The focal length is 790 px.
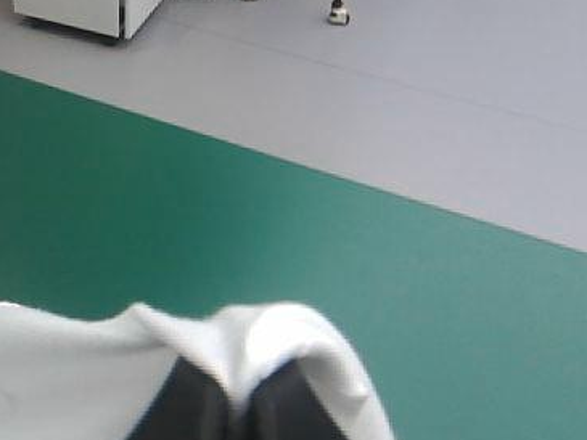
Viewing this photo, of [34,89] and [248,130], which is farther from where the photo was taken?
[248,130]

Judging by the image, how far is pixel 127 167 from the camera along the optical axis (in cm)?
85.5

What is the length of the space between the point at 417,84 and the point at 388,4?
592 millimetres

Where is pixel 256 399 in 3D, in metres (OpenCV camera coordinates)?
(-0.005, 0.022, 0.099)

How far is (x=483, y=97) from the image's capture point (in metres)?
2.707

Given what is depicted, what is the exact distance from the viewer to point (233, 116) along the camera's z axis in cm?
241.9

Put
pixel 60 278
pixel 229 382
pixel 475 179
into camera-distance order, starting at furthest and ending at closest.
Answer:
1. pixel 475 179
2. pixel 60 278
3. pixel 229 382

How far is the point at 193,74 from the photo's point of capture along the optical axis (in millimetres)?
2565

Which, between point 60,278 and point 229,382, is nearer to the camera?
point 229,382

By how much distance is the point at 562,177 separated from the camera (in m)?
2.417

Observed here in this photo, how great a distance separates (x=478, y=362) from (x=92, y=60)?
2.110m

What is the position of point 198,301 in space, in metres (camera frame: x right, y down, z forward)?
(-0.086, 0.074, 0.722)

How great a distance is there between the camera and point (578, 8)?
3.327 metres

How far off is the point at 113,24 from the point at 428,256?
202.7 cm

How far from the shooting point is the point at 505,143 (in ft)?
8.266

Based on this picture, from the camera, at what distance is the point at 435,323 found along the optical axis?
2.439ft

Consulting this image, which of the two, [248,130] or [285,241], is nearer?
[285,241]

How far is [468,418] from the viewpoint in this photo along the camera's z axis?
2.198ft

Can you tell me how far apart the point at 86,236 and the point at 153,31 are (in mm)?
2113

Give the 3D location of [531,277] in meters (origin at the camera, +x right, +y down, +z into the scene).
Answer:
(0.232, 0.055, 0.811)

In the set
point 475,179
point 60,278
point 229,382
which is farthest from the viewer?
point 475,179

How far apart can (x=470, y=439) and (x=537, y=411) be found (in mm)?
70

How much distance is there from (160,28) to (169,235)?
6.996ft
